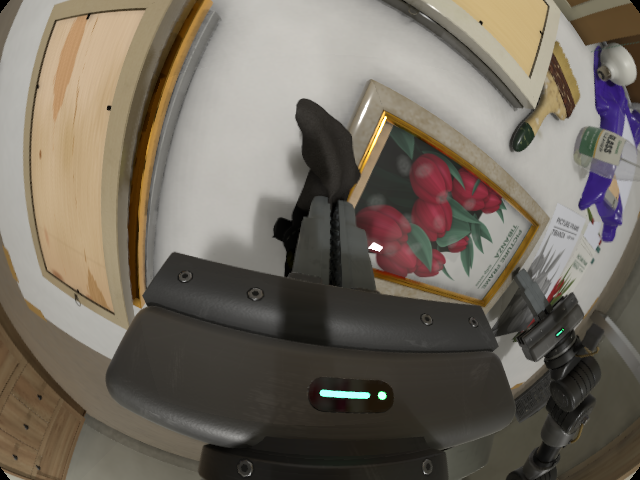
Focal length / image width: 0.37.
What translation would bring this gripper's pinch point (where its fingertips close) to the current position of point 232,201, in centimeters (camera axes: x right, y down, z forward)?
(-9.5, -2.1, 7.4)

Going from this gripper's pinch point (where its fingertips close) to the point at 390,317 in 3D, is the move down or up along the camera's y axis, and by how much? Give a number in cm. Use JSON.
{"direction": "down", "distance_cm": 4.0}

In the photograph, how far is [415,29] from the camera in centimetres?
15.1

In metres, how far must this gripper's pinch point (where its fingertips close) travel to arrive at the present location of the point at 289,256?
0.05

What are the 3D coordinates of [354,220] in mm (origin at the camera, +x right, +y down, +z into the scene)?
(19, -11, 130)

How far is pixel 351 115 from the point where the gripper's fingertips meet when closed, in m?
0.11

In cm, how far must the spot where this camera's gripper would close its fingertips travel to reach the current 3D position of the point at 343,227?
3.4

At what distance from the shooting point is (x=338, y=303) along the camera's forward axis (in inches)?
2.48

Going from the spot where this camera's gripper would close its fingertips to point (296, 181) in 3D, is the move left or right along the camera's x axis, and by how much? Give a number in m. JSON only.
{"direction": "left", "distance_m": 0.029}

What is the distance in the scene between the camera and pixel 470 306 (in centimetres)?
7.2

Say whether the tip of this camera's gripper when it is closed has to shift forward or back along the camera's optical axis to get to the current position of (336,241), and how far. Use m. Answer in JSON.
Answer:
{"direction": "back", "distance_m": 0.035}

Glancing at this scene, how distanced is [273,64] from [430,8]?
15.2cm

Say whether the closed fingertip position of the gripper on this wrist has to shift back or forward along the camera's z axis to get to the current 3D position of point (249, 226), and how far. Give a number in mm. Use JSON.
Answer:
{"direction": "forward", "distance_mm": 88}

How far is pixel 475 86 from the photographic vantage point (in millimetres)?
177

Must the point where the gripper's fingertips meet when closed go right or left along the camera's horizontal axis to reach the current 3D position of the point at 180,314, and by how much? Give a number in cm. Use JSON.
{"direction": "left", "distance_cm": 4.2}

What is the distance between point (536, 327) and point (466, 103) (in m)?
0.31

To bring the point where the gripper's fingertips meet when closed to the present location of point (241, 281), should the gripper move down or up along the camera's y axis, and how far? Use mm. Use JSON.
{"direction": "down", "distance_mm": 29}

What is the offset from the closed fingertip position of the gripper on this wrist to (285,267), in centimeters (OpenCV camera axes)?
(-3.1, 3.8, 1.4)

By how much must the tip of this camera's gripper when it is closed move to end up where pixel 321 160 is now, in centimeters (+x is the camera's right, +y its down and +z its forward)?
(-0.6, -2.8, -2.0)

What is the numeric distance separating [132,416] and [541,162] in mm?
1562
